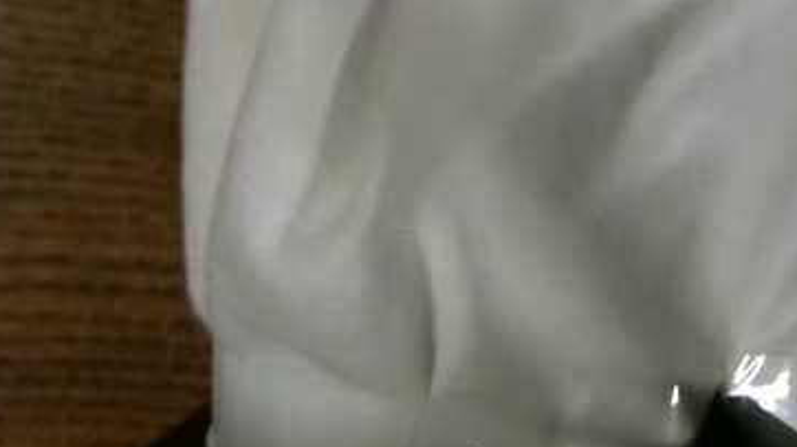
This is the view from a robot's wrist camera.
Is the gripper going to be short of the fabric @ 690,53 even after moving 2 cm in the direction it points? True or false? true
How far above or below the gripper's pointing line is the fabric @ 690,53 in the wrist camera image? A rough figure will do. up by 4 cm
In this wrist-cam shot, is the fabric @ 690,53 on the left or the right side of the fingers? right
